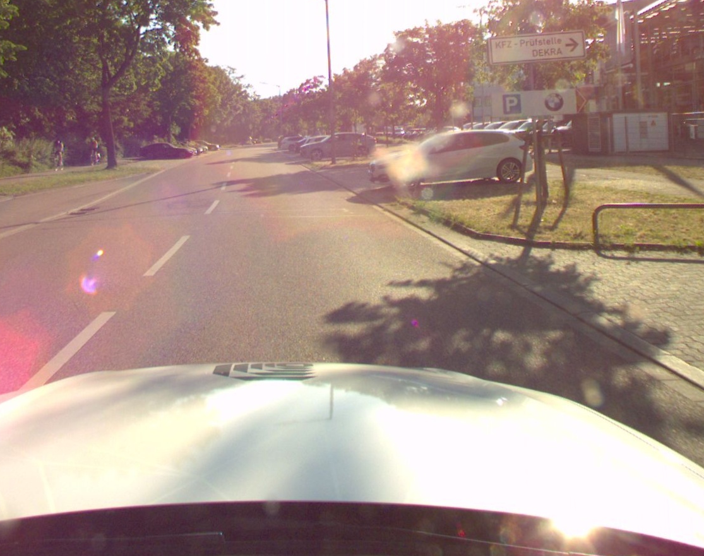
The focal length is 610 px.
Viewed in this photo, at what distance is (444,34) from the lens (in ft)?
114

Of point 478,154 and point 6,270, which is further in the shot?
point 478,154

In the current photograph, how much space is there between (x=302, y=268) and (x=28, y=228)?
776 centimetres

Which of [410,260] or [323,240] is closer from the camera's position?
[410,260]

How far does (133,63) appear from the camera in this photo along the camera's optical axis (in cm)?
3286

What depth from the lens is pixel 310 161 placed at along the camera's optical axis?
33.6m

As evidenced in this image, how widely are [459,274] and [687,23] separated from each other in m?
46.6

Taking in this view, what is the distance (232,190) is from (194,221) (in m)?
6.88

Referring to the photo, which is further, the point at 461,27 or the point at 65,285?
the point at 461,27

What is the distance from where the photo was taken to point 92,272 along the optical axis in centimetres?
721

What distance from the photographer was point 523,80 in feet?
41.7

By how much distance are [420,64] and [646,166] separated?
16.4 meters

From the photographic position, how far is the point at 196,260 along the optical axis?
25.9 feet

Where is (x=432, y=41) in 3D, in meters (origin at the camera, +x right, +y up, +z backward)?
(4.62, 13.34, -34.48)

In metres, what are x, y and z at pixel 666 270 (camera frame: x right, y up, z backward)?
(3.21, 0.16, -7.18)

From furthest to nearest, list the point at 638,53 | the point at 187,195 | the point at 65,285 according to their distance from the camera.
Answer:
the point at 638,53, the point at 187,195, the point at 65,285

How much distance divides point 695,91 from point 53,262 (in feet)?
153

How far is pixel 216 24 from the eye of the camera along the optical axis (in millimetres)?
31035

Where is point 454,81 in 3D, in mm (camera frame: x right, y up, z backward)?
(5664, 10781, -34063)

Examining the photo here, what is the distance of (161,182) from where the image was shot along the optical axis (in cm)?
2371

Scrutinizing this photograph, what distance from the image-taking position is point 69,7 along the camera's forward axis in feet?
88.4

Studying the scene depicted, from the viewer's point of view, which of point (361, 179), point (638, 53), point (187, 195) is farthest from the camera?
point (638, 53)

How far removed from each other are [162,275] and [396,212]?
630 centimetres
